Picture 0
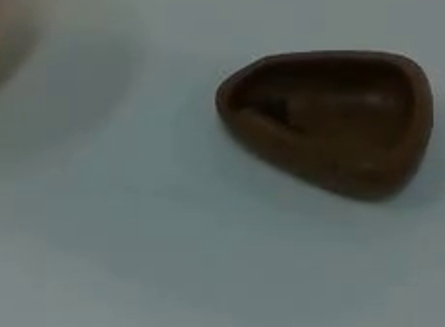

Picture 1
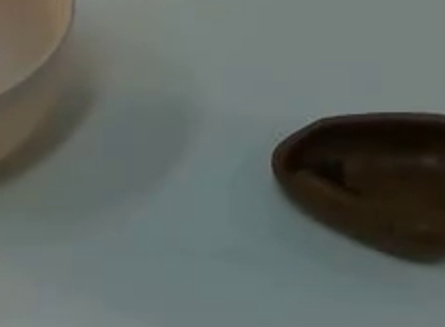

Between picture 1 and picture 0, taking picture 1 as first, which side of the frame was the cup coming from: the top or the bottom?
the bottom
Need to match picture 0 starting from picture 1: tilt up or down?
down
